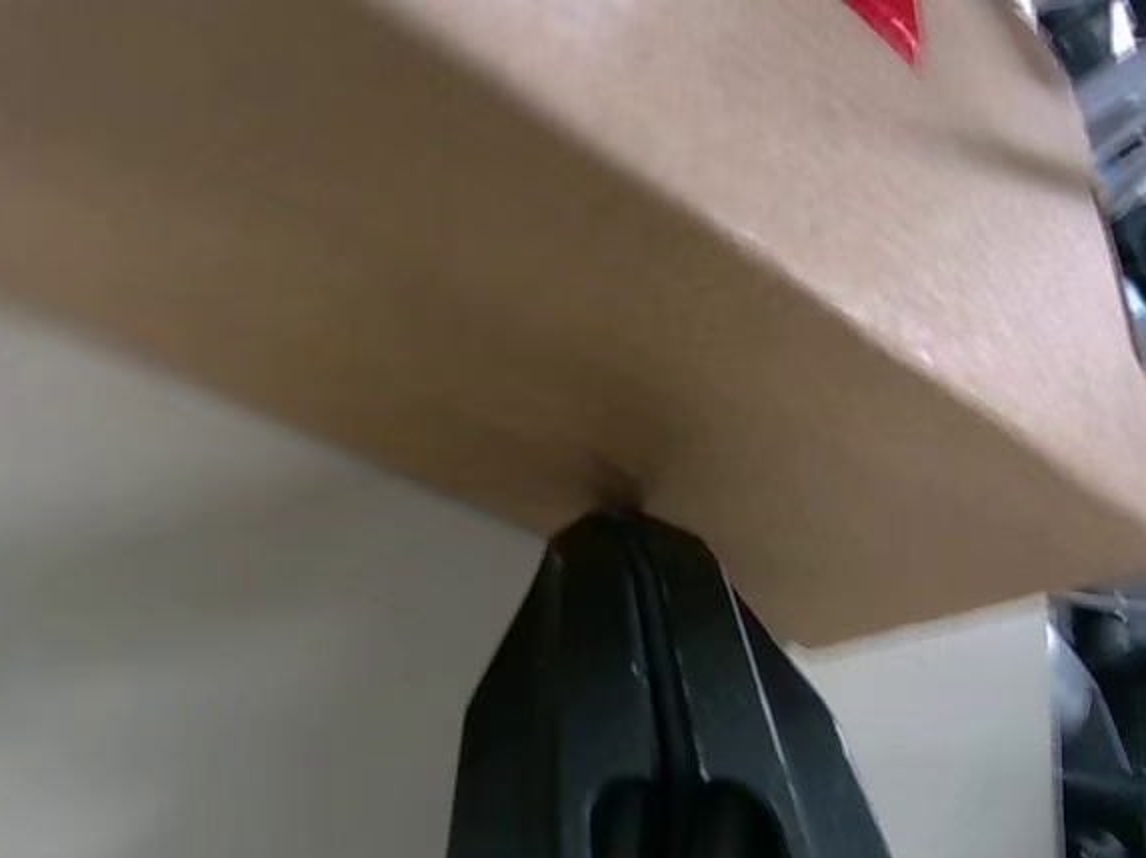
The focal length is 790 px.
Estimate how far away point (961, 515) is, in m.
0.080
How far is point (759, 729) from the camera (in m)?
0.060
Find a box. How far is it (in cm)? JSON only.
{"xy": [747, 275], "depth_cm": 5.6}
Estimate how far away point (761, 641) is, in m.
0.068
